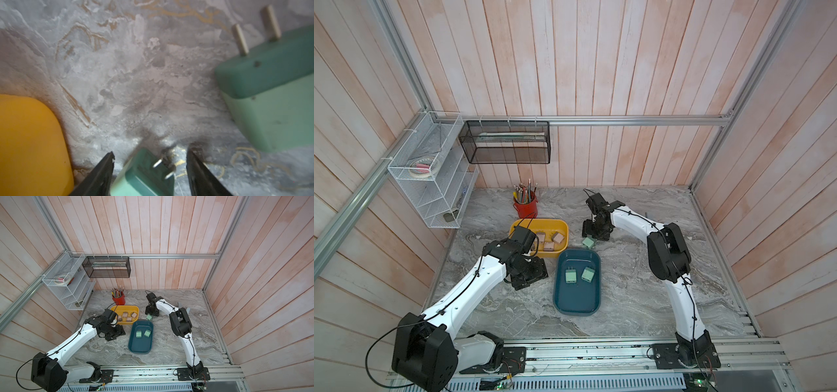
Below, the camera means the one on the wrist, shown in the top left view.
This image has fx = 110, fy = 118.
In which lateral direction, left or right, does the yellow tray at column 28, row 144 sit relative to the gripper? left
